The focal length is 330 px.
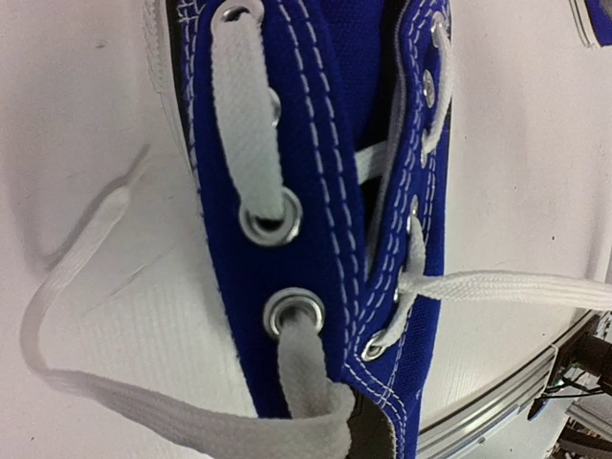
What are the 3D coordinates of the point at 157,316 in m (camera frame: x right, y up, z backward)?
(-0.075, -0.050, -0.159)

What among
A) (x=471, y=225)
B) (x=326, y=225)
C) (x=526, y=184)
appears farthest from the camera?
(x=526, y=184)

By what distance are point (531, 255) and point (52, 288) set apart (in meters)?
0.404

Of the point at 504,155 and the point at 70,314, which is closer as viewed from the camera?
the point at 70,314

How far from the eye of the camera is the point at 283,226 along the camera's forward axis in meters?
0.065

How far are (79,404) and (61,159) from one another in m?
0.146

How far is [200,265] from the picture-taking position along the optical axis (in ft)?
0.535

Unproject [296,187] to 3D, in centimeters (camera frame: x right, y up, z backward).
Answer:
(0.0, 0.7, -6.4)

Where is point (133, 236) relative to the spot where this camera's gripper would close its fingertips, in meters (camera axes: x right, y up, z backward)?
(-0.082, 0.045, -0.054)

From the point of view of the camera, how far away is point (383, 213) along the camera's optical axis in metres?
0.086

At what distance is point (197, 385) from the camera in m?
0.174

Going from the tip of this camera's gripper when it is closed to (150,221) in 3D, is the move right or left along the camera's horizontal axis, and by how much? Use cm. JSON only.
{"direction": "left", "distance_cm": 7.3}

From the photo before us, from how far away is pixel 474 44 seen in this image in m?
0.207

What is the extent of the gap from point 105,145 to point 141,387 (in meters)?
0.137

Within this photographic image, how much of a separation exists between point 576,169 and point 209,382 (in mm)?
458

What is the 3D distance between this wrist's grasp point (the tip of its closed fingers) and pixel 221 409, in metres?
0.123

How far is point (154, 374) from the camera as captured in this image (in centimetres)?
16.3

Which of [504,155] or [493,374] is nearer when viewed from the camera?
[504,155]

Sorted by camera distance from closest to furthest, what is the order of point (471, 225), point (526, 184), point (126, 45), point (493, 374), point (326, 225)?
point (326, 225)
point (126, 45)
point (471, 225)
point (526, 184)
point (493, 374)

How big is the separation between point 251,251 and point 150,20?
0.458 feet

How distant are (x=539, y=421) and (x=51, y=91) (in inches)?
30.56

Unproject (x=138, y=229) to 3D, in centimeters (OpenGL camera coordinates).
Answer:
(-7.9, -0.3, -14.8)

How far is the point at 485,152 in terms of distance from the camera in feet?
0.744

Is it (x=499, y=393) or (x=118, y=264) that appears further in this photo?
(x=499, y=393)

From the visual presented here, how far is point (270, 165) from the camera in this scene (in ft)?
0.203

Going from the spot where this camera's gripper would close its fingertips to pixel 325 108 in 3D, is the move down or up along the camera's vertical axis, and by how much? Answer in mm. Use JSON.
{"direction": "up", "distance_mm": 74}

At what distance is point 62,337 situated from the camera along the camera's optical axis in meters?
0.140
